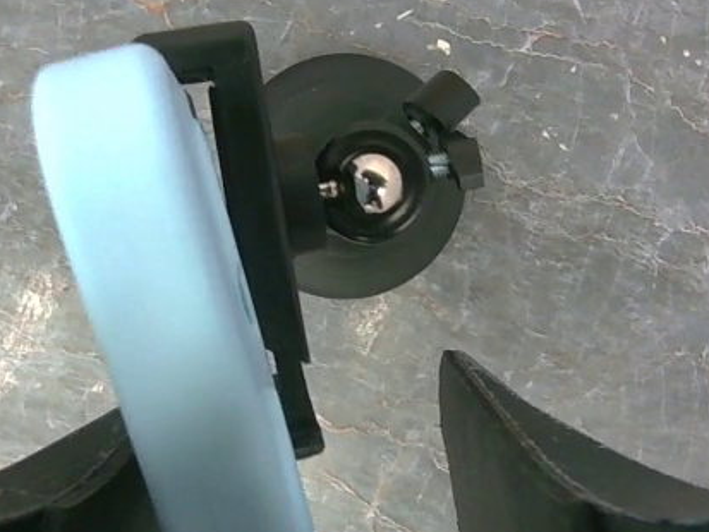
the depth at pixel x=265, y=452 (centimeters)? Write numbers in words. nine centimetres
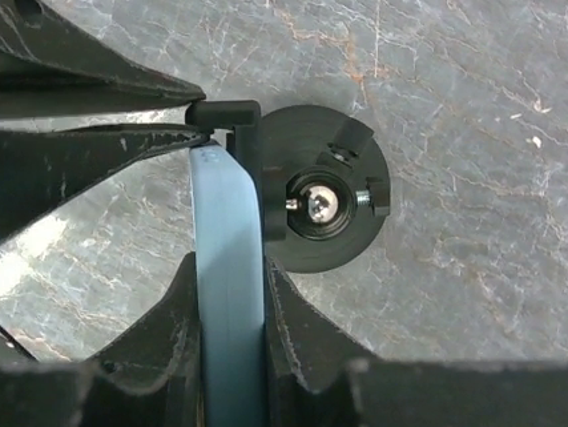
the depth at pixel x=382, y=204 (centimeters)? Write numbers in words. thirty-five centimetres
